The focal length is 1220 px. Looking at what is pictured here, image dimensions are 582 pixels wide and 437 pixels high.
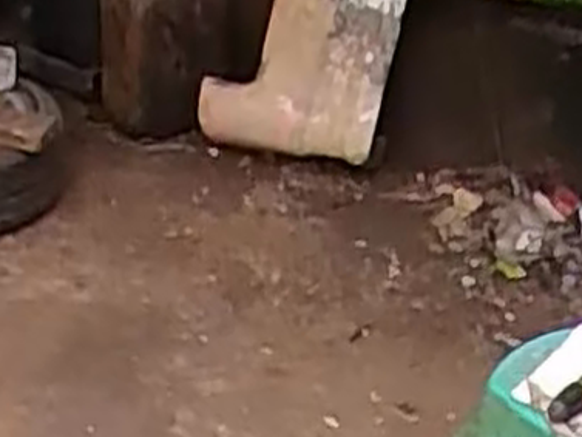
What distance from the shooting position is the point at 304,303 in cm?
241.5

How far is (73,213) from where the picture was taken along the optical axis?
246.2 centimetres

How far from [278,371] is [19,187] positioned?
642mm

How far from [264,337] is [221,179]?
24.57 inches

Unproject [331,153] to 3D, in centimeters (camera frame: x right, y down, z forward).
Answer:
(9.3, -15.0, 288.7)

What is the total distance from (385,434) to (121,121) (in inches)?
45.32

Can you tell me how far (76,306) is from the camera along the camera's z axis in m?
2.265

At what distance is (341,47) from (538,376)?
1.310 m

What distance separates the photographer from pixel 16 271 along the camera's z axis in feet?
7.587

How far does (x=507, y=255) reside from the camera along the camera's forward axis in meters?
2.644

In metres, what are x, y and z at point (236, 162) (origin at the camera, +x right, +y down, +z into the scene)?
(-0.128, -0.130, 2.888)

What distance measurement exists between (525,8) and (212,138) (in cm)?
74.1

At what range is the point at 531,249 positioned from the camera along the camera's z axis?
267.1cm

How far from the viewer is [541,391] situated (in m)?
1.533

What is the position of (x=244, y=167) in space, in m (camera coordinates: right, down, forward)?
(-0.110, -0.119, 2.886)

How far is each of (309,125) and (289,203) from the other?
0.658ft

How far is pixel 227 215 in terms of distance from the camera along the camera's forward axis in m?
2.637

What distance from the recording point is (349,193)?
9.116 ft
